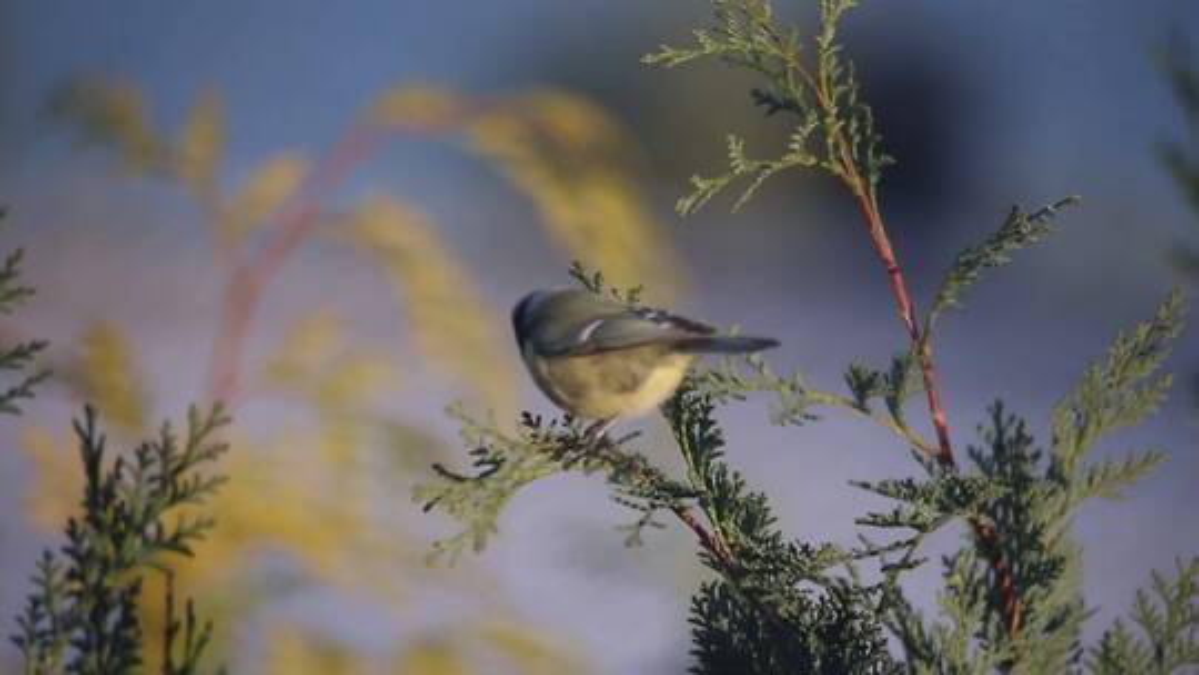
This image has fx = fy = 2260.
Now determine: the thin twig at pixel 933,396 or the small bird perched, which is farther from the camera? small bird perched
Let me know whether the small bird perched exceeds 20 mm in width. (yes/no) Yes.
